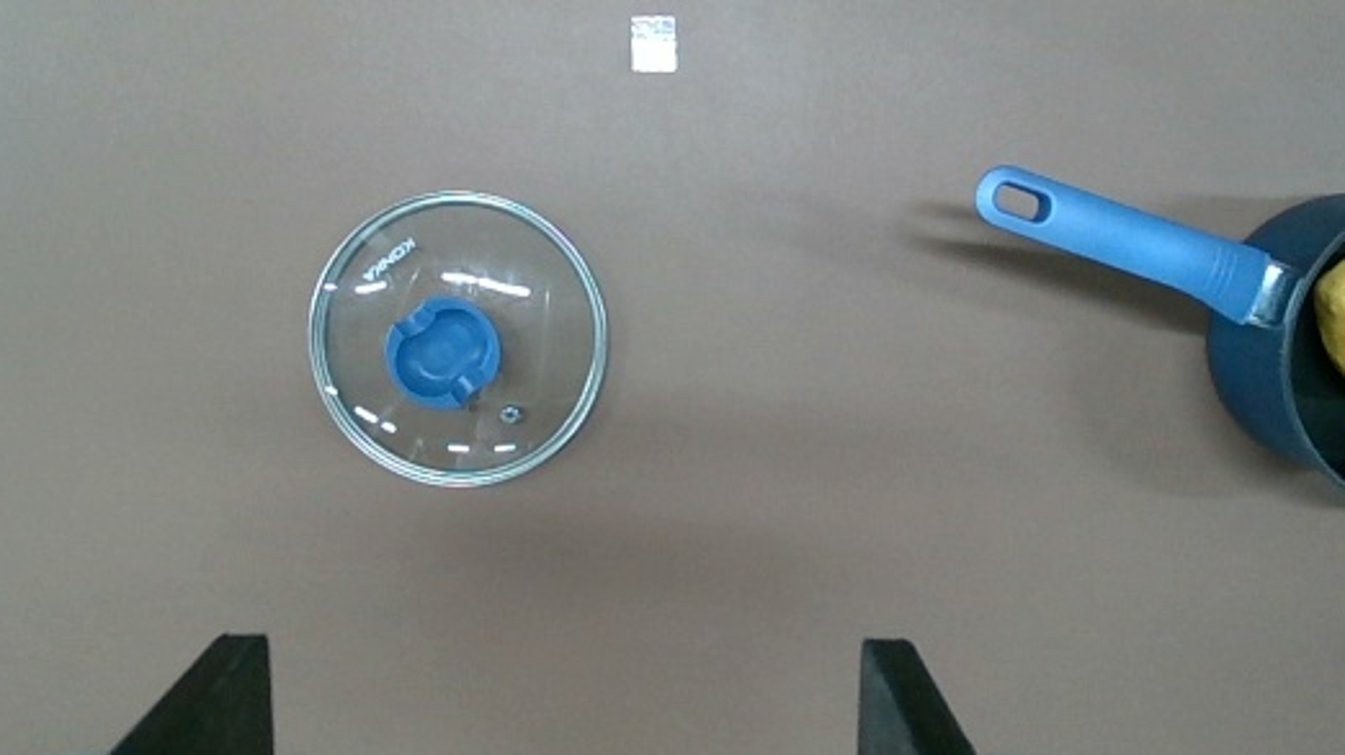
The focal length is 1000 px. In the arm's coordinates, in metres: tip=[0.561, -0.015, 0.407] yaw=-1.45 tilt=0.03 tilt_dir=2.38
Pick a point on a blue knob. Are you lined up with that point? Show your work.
Blue knob: at (447, 346)
Going straight down, the gripper lands at: (636, 307)
Gap right in the picture ≈ -0.100 m
Gap up in the picture ≈ -0.013 m
Picture right, in the arm's axes = (cos(yaw), sin(yaw)) = (cos(-1.45), sin(-1.45)) = (0.121, -0.993)
Picture up, in the arm's axes = (-sin(yaw), cos(yaw)) = (0.993, 0.121)
Move = gap right × picture right + gap up × picture up = -0.100 × (0.121, -0.993) + (-0.013) × (0.993, 0.121) = (-0.025, 0.098) m
Goal = tip + move = (0.561, -0.015) + (-0.025, 0.098) = (0.536, 0.083) m
Distance to move = √((-0.025)² + 0.098²) = 0.101 m
Lined up (within 0.02 m)? 0.101 ≥ 0.02, so no
